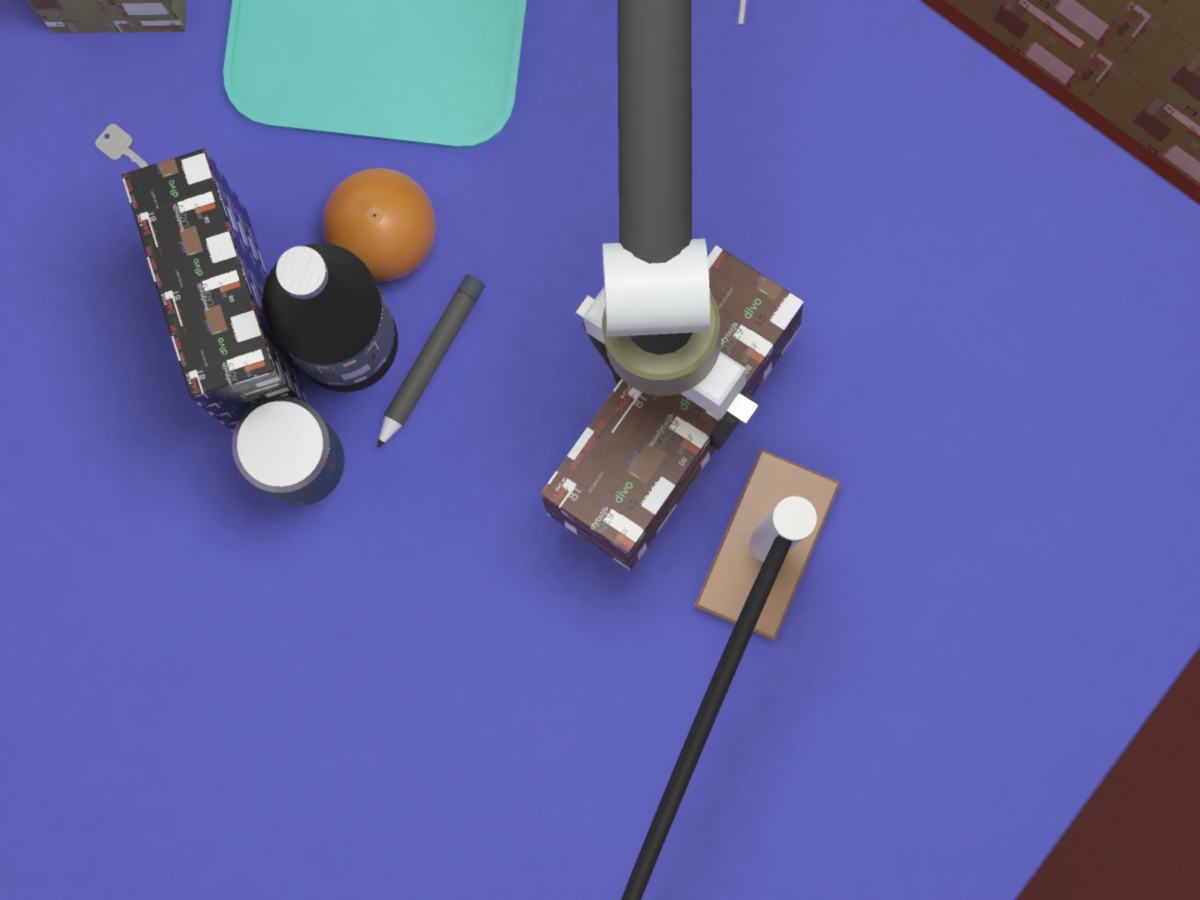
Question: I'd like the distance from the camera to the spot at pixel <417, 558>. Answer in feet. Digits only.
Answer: 6.2

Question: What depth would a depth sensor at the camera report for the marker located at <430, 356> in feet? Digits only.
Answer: 6.2

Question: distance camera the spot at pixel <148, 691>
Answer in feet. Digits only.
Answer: 6.2

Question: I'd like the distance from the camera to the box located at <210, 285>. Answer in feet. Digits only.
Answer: 5.6

